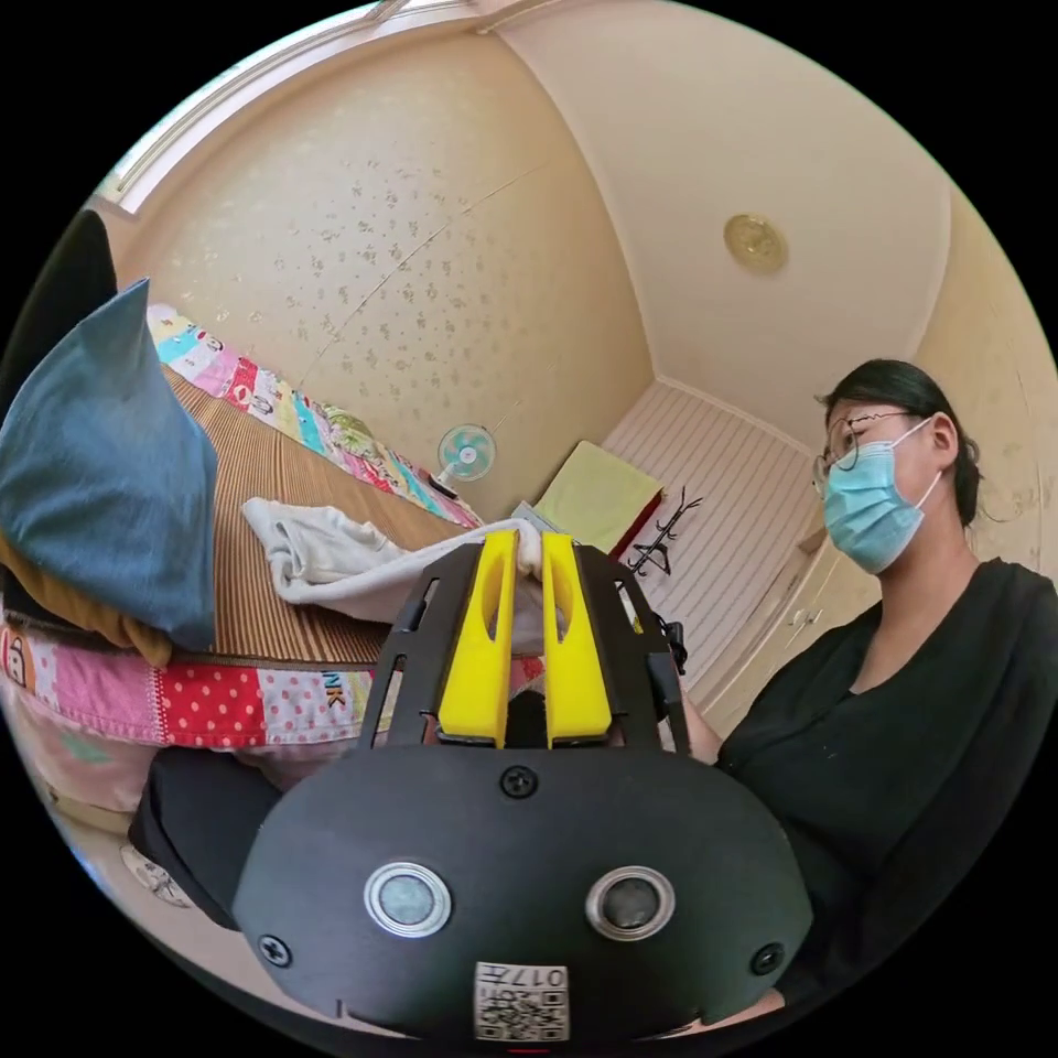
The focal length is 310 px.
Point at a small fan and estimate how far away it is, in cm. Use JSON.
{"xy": [468, 453], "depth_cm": 204.7}
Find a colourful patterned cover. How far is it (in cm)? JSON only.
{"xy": [339, 442], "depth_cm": 129.5}
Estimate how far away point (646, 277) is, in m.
2.077
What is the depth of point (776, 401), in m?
2.319
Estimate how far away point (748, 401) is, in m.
2.616
